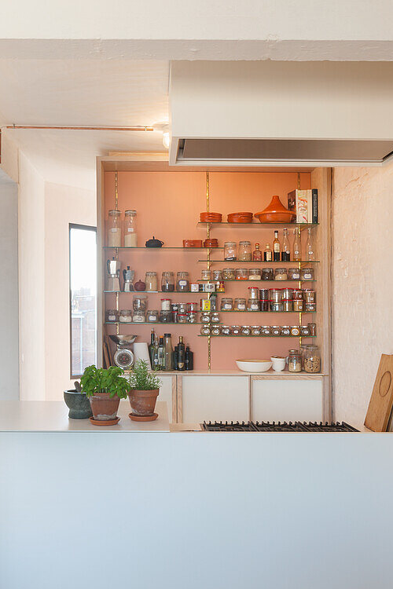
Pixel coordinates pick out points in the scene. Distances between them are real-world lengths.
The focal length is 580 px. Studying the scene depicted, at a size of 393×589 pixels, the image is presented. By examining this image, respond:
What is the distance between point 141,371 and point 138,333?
6.94ft

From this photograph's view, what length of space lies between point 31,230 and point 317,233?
8.42 feet

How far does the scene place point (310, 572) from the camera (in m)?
2.44

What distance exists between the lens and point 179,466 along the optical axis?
2.45 m

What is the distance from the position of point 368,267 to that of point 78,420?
2.04m

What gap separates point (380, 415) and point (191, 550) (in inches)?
51.7

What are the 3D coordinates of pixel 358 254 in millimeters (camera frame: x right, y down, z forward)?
(1043, -251, 3884)

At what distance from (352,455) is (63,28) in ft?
6.56

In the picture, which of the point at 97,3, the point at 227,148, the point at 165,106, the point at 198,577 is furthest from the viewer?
the point at 165,106

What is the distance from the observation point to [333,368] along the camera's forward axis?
449cm

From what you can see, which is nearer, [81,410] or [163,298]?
[81,410]

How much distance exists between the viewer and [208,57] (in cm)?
219

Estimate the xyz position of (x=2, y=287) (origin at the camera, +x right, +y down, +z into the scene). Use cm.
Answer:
(-158, -5, 470)

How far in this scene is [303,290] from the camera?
15.9 feet

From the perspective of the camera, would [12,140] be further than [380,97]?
Yes

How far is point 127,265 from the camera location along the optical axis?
4880 mm

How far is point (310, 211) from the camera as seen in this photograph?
465 cm

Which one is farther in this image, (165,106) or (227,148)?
(165,106)

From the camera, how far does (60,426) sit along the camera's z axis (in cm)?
254

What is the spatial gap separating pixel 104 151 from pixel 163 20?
301 centimetres

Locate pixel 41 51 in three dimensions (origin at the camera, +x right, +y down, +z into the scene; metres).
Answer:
(-0.55, -0.86, 2.10)

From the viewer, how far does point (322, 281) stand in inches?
180

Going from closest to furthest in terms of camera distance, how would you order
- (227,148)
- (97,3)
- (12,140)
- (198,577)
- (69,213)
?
(97,3) → (198,577) → (227,148) → (12,140) → (69,213)
